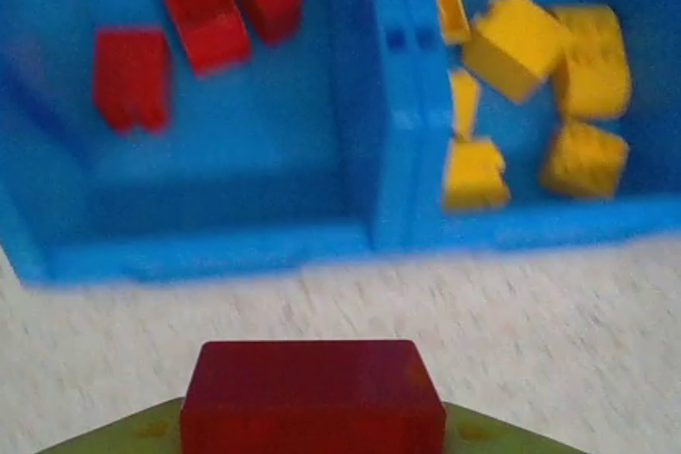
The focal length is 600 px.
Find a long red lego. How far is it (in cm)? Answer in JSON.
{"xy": [199, 0], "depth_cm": 30.2}
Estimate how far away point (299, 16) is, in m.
0.308
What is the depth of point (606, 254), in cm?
30.7
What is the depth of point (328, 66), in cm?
31.8
